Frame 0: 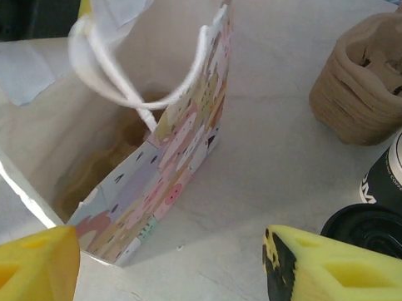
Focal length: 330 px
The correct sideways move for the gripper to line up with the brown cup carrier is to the right.
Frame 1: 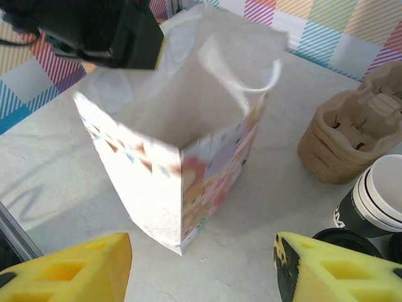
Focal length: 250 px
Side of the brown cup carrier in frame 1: right.
